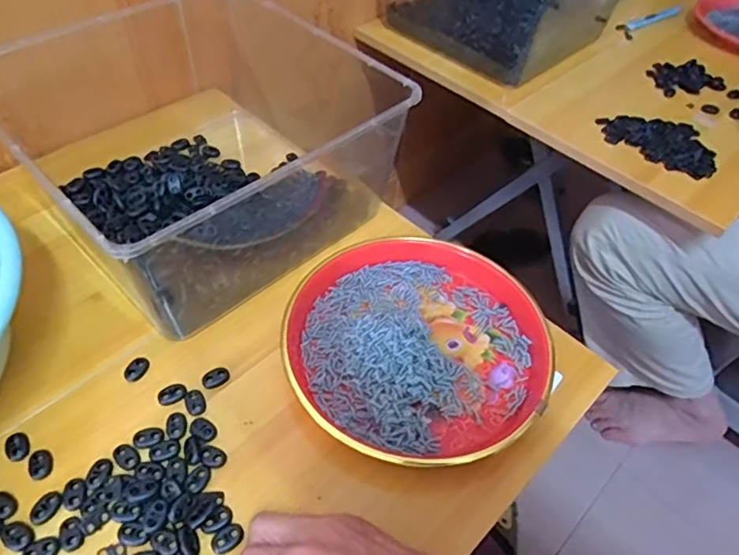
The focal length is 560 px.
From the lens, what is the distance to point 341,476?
41.1 centimetres

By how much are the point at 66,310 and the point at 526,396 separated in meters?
0.397

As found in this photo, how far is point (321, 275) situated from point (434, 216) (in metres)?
0.746

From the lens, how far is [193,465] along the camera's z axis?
1.325ft

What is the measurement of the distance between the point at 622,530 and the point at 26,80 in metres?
1.018

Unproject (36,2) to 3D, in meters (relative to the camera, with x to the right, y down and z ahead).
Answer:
(-0.300, -0.248, 0.505)

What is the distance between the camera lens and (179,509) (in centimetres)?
37.3

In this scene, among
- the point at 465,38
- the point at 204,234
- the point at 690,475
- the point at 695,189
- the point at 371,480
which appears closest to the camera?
the point at 371,480

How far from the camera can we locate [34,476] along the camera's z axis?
15.34 inches

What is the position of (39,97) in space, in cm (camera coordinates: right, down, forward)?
(-33.3, -18.2, 56.4)

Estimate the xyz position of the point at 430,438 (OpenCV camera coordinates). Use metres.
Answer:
(0.046, 0.122, 0.425)

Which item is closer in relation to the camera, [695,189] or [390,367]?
[390,367]

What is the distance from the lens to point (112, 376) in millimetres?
447

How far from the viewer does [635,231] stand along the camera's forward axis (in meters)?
0.686

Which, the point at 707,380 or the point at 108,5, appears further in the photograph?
the point at 707,380

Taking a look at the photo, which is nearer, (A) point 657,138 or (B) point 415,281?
(B) point 415,281

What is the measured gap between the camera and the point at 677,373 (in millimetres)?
791

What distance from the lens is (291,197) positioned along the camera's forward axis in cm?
57.4

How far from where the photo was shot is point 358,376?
0.451m

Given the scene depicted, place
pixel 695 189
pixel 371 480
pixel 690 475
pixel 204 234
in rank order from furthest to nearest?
pixel 690 475
pixel 695 189
pixel 204 234
pixel 371 480

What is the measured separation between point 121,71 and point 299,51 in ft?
0.814

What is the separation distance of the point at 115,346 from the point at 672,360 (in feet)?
2.322

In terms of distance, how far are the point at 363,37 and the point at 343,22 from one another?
0.036m
